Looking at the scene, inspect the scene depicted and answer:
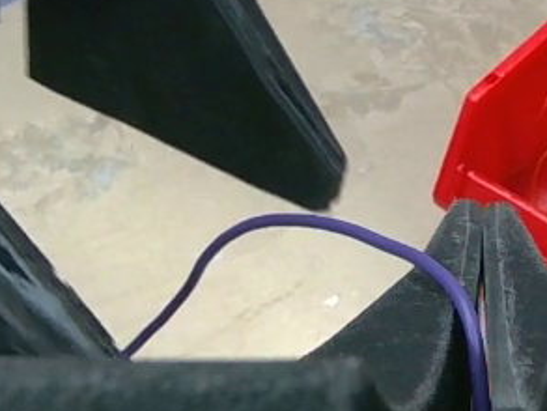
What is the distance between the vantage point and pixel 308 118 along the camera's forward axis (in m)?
0.16

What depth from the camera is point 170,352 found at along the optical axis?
480 mm

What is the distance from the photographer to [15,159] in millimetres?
608

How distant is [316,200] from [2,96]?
529 millimetres

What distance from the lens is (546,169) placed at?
468mm

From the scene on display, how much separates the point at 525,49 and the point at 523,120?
4.2 centimetres

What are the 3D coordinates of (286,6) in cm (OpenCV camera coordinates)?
(1.1, -15.3, 63.2)

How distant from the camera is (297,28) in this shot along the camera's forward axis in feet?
2.01

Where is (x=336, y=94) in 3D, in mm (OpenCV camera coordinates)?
(44, -76, 560)

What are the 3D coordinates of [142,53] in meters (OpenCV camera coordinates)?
(-0.025, -0.031, 0.174)

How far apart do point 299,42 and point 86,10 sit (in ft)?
1.44

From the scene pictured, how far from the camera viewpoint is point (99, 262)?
533mm

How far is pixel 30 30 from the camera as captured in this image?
0.19 meters

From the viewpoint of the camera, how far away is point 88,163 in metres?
0.59

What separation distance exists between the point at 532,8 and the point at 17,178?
1.215 ft

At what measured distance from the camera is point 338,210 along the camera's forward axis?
1.649 ft
